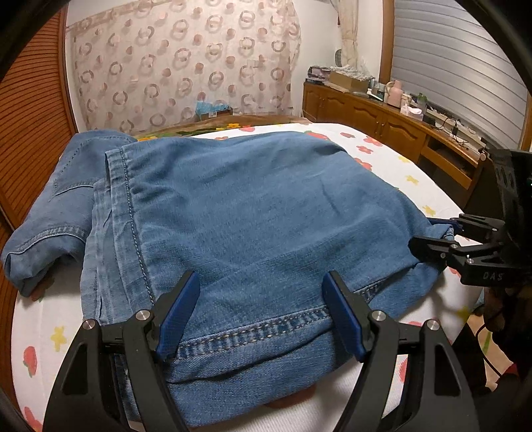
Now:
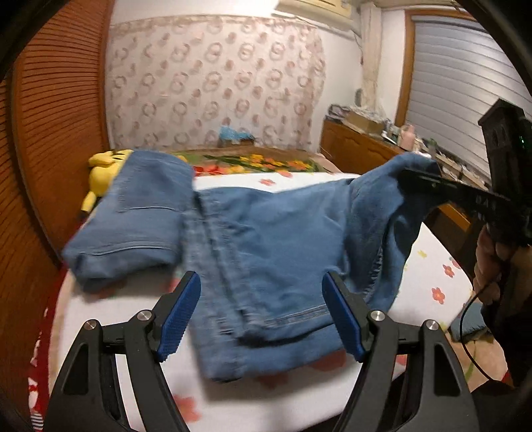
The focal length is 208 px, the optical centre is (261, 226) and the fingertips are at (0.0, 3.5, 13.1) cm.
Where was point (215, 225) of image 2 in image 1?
[120, 191]
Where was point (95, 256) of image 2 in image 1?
[19, 255]
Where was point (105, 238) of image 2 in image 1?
[28, 233]
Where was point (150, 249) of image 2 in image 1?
[57, 237]
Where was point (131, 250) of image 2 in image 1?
[41, 240]
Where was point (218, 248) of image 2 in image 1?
[120, 221]
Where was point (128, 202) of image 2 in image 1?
[58, 189]
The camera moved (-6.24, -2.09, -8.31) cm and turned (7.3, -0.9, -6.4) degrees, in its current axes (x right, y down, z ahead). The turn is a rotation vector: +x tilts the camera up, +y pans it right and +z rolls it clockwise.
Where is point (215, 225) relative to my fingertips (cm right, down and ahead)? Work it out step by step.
Same point in image 1: (120, 191)
Lens distortion: too large to triangulate
Estimated depth ~ 23.4 cm
Right of the camera = (x - centre x) * depth / focal length = (215 - 261) * 23.4 / 208 = -5.2 cm
Down from the camera = (y - centre y) * depth / focal length = (225 - 226) * 23.4 / 208 = -0.1 cm
Offset = (right, down, depth) - fingertips = (-5.2, -0.1, 23.4) - (0.0, 3.5, 13.1) = (-5.2, -3.6, 10.3) cm
Is that point where the fingertips would close? no
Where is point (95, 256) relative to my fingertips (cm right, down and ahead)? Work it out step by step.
Same point in image 1: (19, 255)
Lens distortion: too large to triangulate
Estimated depth ~ 18.3 cm
Right of the camera ~ -19.2 cm
Down from the camera ~ 3.5 cm
Offset = (right, down, depth) - fingertips = (-19.2, 3.5, 18.3) - (0.0, 3.5, 13.1) = (-19.2, 0.0, 5.2) cm
Is that point where the fingertips would close? no
